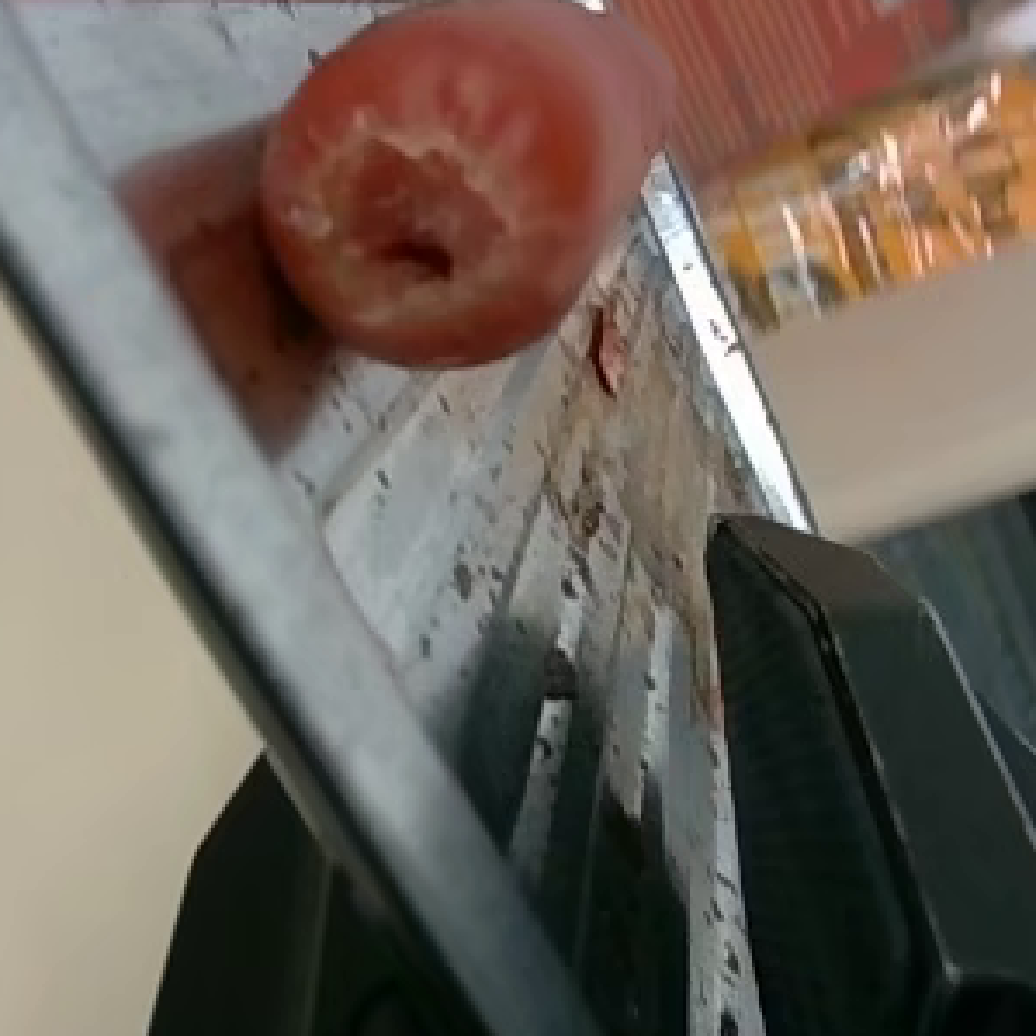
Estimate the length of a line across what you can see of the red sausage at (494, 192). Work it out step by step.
Actual size ~ 1.8 cm
Edge pixels: (313, 67), (598, 264)
Size in the image = sqrt((598 - 313)**2 + (264 - 67)**2) = 346 px
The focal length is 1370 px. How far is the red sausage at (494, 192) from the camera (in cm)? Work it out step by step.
Distance from the camera = focal length * actual size / size in the image = 1370 * 1.8 / 346 = 7.1 cm
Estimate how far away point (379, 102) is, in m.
0.067
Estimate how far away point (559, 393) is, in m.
0.112
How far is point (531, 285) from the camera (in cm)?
6.8
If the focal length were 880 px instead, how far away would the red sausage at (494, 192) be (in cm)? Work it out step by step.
Distance from the camera = focal length * actual size / size in the image = 880 * 1.8 / 346 = 4.6 cm
